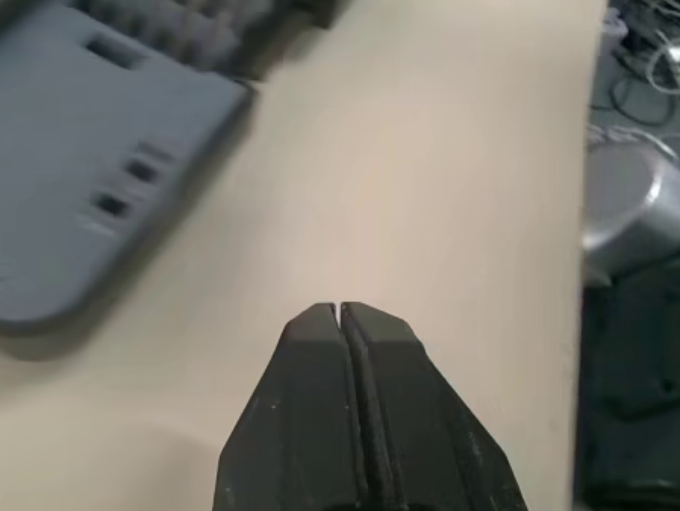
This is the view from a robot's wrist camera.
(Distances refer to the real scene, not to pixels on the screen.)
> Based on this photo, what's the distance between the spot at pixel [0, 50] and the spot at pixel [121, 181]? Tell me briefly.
5.1 cm or so.
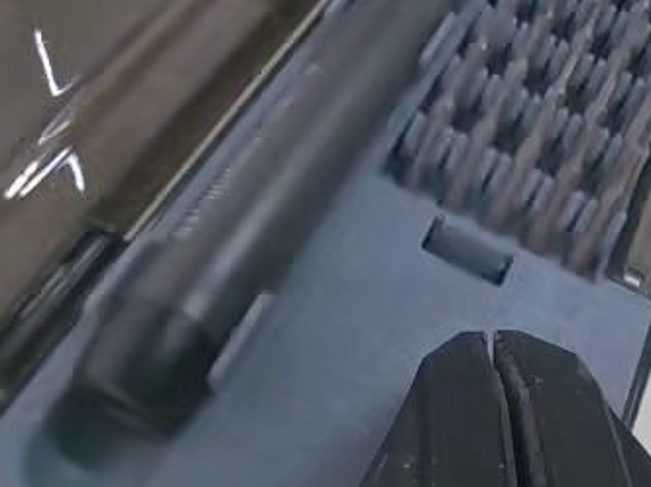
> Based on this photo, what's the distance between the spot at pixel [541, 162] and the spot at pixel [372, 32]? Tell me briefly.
3.7 cm or so.
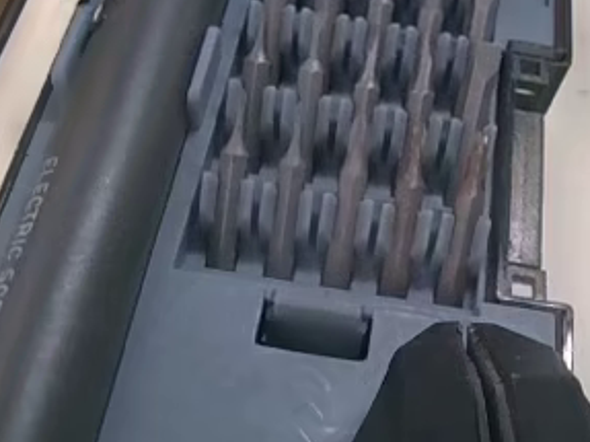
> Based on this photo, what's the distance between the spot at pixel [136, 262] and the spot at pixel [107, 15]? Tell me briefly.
4.0 cm or so.
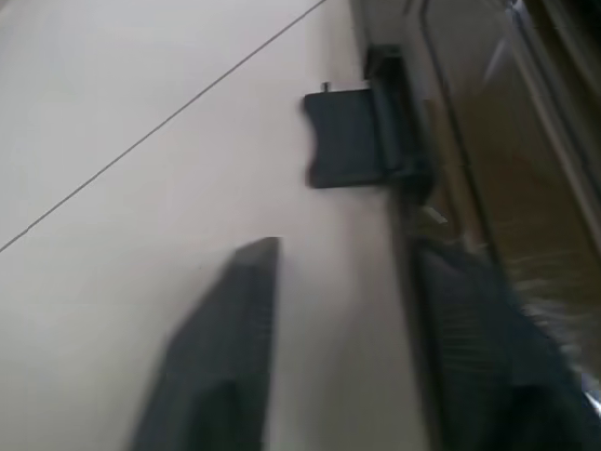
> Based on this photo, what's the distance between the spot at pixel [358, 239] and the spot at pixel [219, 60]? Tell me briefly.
8.0 cm or so.
